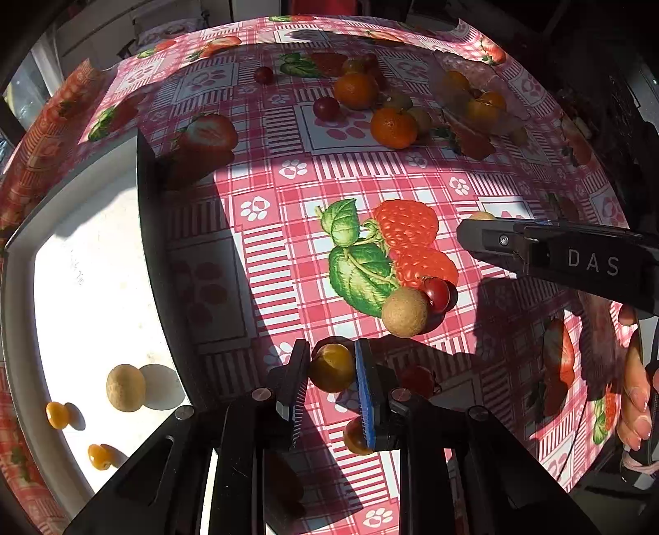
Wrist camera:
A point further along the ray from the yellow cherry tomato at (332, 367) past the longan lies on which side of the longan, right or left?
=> left
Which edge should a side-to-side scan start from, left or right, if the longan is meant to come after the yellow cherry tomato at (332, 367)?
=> right
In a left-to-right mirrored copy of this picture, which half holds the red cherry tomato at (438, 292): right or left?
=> left
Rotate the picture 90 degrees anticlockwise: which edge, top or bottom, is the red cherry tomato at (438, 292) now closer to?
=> top
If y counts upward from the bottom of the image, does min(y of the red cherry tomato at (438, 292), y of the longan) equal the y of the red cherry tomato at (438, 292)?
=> no
